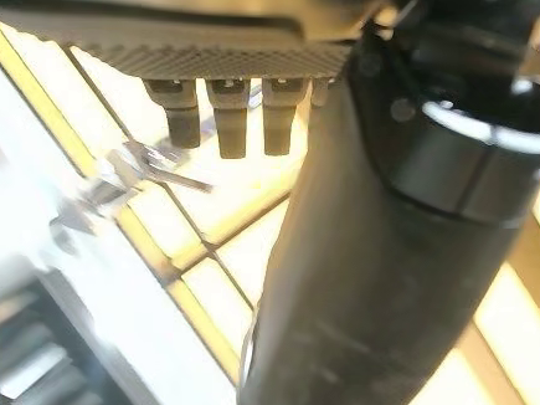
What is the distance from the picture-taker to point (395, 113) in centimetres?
5.0

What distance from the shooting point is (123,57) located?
0.211ft

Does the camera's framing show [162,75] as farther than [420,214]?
Yes

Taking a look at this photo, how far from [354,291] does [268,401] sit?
35 mm

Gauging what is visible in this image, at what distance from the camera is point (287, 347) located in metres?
0.071

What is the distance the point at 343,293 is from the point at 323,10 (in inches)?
1.66

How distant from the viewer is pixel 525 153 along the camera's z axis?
47 millimetres

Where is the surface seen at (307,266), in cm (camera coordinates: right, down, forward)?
(0.6, 1.1, 6.4)

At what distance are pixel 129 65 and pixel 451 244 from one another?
0.200ft

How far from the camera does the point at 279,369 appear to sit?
0.243 feet

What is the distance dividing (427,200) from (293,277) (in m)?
0.027

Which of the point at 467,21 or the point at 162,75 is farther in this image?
the point at 162,75

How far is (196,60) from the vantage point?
0.213 ft

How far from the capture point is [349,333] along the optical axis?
0.064m

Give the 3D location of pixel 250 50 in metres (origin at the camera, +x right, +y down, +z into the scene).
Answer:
(-0.003, -0.025, 0.060)

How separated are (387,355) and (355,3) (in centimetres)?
5.4

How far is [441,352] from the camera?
0.064 meters

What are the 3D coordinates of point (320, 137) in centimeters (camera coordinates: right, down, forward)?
(0.8, -1.0, 5.8)

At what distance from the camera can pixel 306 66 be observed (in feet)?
0.230
